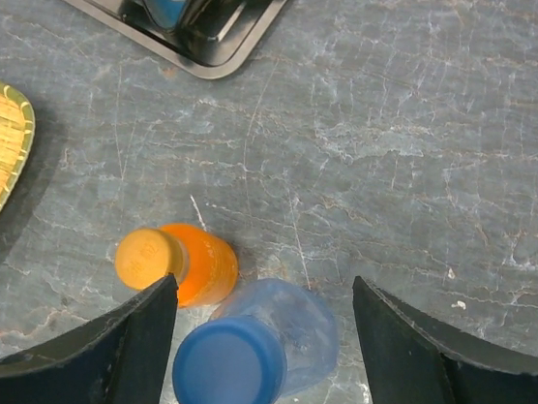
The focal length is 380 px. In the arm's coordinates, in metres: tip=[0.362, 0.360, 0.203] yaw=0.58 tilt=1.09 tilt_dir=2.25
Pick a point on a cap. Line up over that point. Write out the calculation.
Cap: pixel (229, 365)
Spot straight below the gripper: (305, 302)
Offset right in the image: about -0.004 m
Offset up in the image: about -0.026 m
Image right, in the arm's axes = (cos(yaw), sin(yaw)) = (cos(0.58), sin(0.58)) = (0.836, 0.548)
Image up, in the arm's axes = (-sin(yaw), cos(yaw)) = (-0.548, 0.836)
Move = offset right * image right + offset up * image up = -0.004 * (0.836, 0.548) + (-0.026) * (-0.548, 0.836) = (0.011, -0.024) m
Goal = tip + move = (0.362, 0.360) + (0.011, -0.024) = (0.373, 0.336) m
Distance to move = sqrt(0.011^2 + (-0.024)^2) = 0.026 m
Lined up already (within 0.02 m)? 0.026 >= 0.02, so no
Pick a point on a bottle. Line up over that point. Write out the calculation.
Bottle: pixel (268, 344)
Spot straight below the gripper: (305, 302)
Offset right in the image: about 0.007 m, ignoring height (the point only appears left of the landing spot because of the viewpoint)
Offset up in the image: about -0.020 m
Image right, in the arm's axes = (cos(yaw), sin(yaw)) = (cos(0.58), sin(0.58)) = (0.836, 0.548)
Image up, in the arm's axes = (-sin(yaw), cos(yaw)) = (-0.548, 0.836)
Move = offset right * image right + offset up * image up = 0.007 * (0.836, 0.548) + (-0.020) * (-0.548, 0.836) = (0.017, -0.013) m
Goal = tip + move = (0.362, 0.360) + (0.017, -0.013) = (0.379, 0.347) m
Distance to move = sqrt(0.017^2 + (-0.013)^2) = 0.021 m
Lined up already (within 0.02 m)? 0.021 >= 0.02, so no
